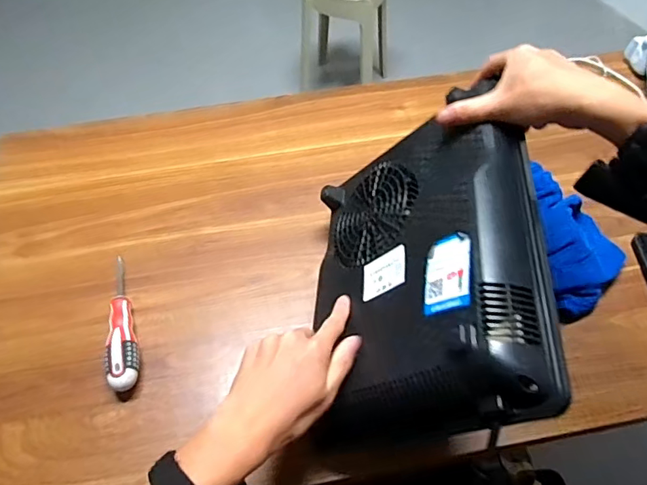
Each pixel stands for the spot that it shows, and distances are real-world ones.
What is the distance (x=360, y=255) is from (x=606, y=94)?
26.1cm

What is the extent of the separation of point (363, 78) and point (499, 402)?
152.2 cm

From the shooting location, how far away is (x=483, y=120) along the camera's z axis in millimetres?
467

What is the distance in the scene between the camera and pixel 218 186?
0.722m

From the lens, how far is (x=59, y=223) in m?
0.690

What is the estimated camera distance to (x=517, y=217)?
1.367 feet

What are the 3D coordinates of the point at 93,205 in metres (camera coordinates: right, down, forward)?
(-0.330, -0.053, 0.712)

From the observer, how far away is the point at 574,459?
34.86 inches

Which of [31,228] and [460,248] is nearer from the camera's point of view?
[460,248]

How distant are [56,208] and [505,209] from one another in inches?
23.74

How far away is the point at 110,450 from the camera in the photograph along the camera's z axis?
53.1 cm

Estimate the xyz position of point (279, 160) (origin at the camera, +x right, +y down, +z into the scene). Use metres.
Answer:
(-0.066, -0.125, 0.755)

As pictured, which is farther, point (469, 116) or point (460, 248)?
point (469, 116)

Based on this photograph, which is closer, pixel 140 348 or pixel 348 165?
pixel 140 348

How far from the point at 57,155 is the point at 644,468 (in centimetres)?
107.8

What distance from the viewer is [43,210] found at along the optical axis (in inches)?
27.54

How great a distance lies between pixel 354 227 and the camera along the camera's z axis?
550 millimetres

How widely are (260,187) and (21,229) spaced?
33.1 centimetres

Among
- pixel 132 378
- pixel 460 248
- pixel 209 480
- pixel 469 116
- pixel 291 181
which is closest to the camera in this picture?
pixel 209 480

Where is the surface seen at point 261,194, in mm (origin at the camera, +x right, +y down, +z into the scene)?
(-89, -68, 710)

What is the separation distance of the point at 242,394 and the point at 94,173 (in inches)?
19.43

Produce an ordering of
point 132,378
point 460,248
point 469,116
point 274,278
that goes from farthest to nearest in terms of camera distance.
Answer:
point 274,278 > point 132,378 > point 469,116 > point 460,248

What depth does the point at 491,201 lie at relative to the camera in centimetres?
42.7
